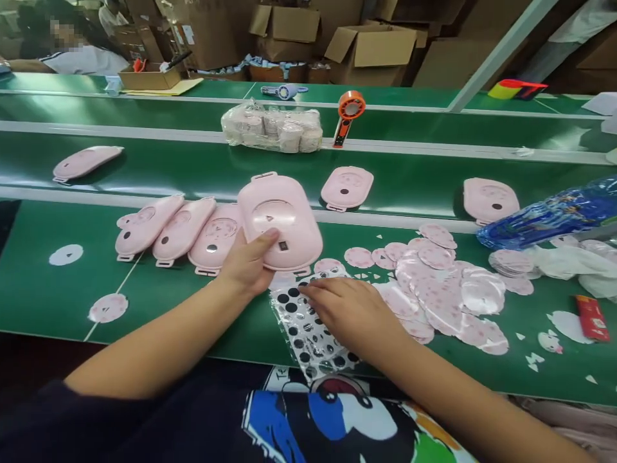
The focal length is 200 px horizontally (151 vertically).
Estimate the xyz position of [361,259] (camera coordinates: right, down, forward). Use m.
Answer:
(0.089, 0.065, 0.365)

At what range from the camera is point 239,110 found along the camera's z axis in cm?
49.7

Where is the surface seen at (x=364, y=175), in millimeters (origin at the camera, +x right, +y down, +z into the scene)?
(123, -168, 481)

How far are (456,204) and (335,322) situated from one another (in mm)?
451

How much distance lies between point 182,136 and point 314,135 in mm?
400

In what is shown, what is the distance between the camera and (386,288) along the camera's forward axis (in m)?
0.336

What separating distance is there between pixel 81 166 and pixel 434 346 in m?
0.838

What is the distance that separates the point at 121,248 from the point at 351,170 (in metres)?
0.505

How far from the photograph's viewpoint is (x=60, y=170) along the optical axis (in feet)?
1.330

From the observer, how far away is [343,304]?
0.765 feet

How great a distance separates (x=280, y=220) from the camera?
0.251 m

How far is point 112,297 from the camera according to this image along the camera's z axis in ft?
0.883

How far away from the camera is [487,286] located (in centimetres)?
36.7

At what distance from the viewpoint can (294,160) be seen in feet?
1.960

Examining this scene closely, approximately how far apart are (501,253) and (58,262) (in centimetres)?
77.2

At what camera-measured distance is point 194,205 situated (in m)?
0.345

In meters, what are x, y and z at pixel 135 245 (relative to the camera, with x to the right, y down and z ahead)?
(-0.289, 0.032, 0.299)

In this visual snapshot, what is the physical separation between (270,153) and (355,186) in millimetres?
299
